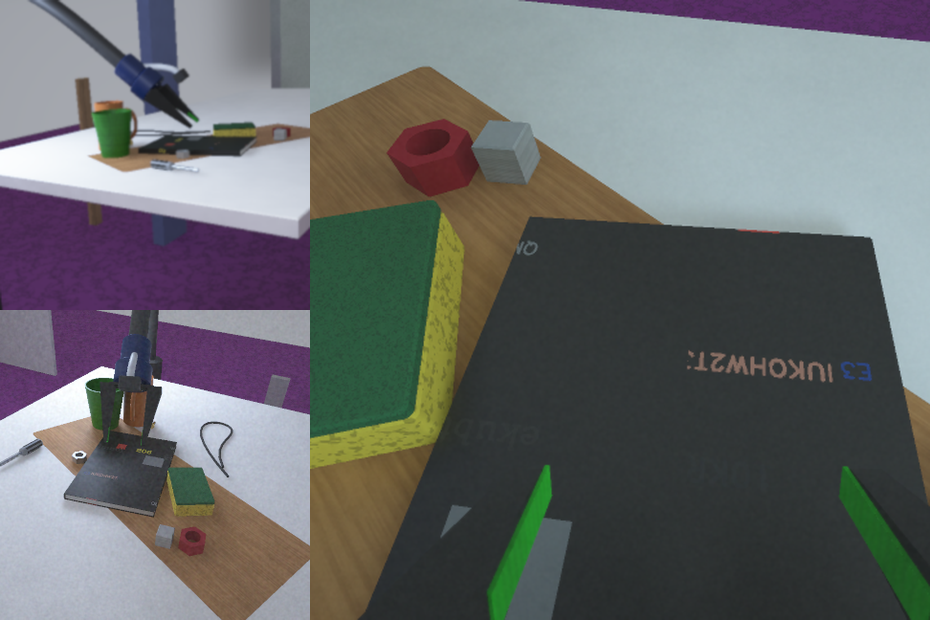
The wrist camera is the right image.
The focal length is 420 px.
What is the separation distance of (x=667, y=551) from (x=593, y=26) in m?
0.39

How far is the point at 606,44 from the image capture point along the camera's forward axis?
13.09 inches

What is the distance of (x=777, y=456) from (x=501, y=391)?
10.1cm

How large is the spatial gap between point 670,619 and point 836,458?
7.0 cm

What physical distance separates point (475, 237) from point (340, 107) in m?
0.18

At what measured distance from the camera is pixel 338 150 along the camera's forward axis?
0.28m

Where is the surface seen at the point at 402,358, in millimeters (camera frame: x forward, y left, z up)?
(150, 74, -17)

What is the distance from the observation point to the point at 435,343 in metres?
0.17

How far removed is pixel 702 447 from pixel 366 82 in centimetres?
36.3

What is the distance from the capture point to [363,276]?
0.570 ft

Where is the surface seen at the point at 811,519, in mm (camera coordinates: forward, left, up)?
(122, -59, -64)

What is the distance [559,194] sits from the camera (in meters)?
0.24

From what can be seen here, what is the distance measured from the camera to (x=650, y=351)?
0.16 meters

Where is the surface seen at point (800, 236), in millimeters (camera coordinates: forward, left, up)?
(185, -83, 33)

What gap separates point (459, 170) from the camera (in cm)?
24.1

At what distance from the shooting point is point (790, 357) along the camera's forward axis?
0.15 metres

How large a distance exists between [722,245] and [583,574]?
0.14m

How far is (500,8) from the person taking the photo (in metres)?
0.39
